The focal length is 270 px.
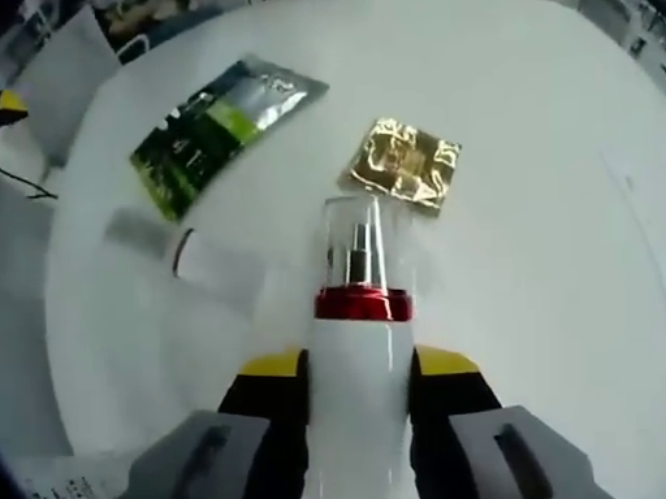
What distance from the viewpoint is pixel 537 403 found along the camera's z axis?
0.108 m

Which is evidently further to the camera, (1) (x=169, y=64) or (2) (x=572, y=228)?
(1) (x=169, y=64)

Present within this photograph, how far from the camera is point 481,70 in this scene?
19.5cm

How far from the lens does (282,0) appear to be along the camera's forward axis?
289mm

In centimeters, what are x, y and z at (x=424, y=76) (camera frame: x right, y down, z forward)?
(7.7, -15.0, 19.5)

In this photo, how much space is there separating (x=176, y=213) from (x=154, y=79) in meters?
0.239

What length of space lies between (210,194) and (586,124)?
1.143 feet

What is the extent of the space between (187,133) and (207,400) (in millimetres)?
202

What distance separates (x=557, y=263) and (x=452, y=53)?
22.2 cm

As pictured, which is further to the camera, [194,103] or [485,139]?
[194,103]

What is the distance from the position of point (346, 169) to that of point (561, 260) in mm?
155

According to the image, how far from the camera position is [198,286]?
15.4cm

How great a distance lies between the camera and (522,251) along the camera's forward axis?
0.139m

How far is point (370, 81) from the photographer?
0.646 ft

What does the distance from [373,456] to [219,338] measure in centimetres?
10.5

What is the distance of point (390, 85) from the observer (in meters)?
0.193

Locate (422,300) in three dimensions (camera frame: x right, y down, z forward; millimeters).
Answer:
(46, 28, 138)

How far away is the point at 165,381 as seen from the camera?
0.137 meters

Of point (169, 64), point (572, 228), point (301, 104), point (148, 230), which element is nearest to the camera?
point (572, 228)

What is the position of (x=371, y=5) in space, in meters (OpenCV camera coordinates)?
(0.041, -0.321, 0.256)

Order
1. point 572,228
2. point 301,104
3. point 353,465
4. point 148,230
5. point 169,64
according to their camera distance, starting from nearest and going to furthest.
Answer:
point 353,465, point 572,228, point 148,230, point 301,104, point 169,64

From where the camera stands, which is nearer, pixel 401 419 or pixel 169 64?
pixel 401 419

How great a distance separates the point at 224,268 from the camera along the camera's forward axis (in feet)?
0.512
